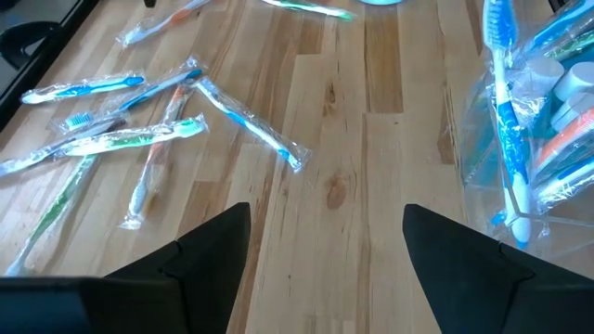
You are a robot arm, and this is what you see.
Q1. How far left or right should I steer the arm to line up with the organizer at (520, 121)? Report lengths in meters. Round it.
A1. 0.13 m to the right.

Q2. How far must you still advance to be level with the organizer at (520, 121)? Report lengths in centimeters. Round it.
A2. Approximately 9 cm.

